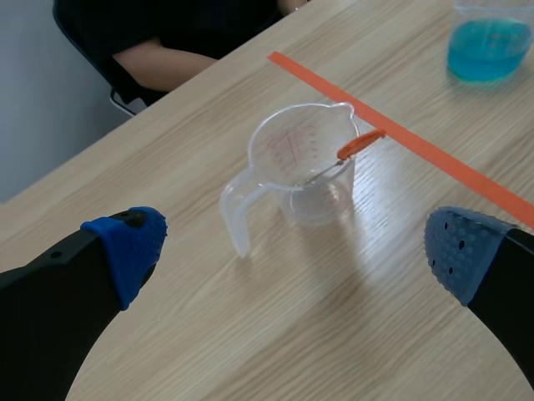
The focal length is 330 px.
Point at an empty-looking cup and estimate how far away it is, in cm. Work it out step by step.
Location: (304, 163)
Opposite edges: (269, 116), (312, 223)
Apparent size = √((312 − 269)² + (223 − 116)²) = 115 px
True size ≈ 11.1 cm
Distance = focal length × true size / apparent size = 330 × 11.1 / 115 = 31.9 cm
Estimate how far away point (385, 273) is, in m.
0.285
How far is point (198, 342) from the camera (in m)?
0.294
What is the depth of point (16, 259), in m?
0.399
